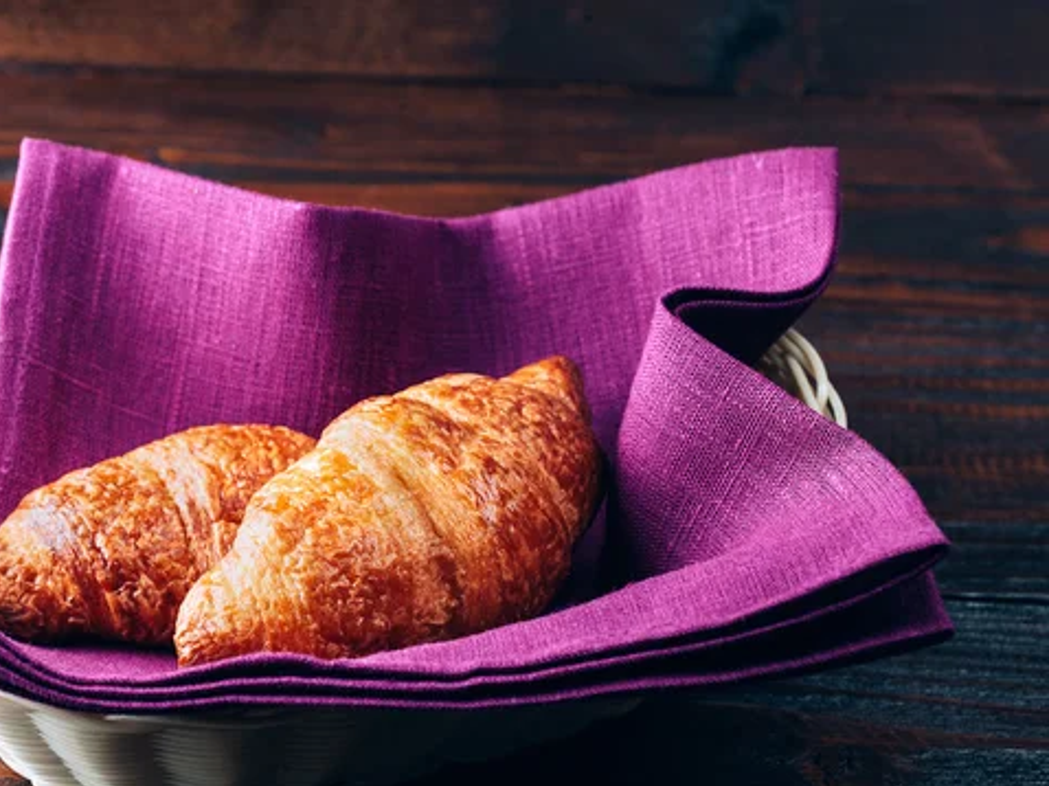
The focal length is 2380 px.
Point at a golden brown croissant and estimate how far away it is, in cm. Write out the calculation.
Pixel: (409, 521)
Edges: (176, 644), (589, 429)
Size in pixels = √((589 - 176)² + (644 - 429)²) = 466 px
Real size ≈ 12.1 cm
Depth = focal length × real size / size in pixels = 2380 × 12.1 / 466 = 61.8 cm
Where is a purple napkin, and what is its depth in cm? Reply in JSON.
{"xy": [424, 308], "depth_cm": 72.4}
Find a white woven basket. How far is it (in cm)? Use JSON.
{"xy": [145, 754], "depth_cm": 60.2}
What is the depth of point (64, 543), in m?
0.633
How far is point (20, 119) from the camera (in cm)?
88.9
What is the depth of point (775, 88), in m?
0.921
